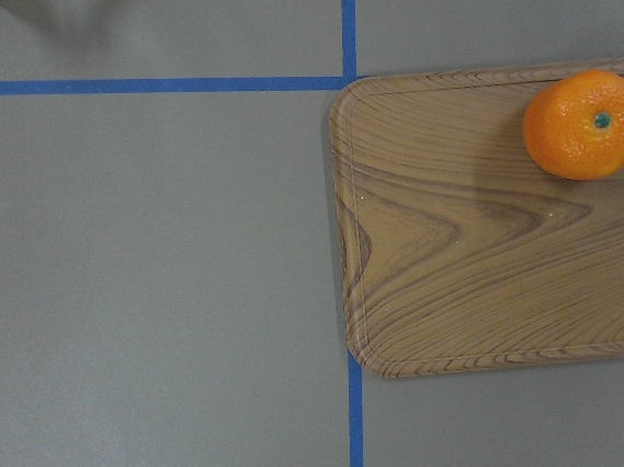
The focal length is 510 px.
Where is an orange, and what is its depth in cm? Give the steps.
Position in the image: (585, 124)
Endpoints: (564, 79), (605, 175)
Apparent size = √((605 - 564)² + (175 - 79)²) = 104 px
True size ≈ 6.4 cm
Distance = focal length · true size / apparent size = 510 · 6.4 / 104 = 31.4 cm
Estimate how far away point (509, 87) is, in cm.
35.0
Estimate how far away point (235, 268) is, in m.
0.362
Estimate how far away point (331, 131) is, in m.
0.350
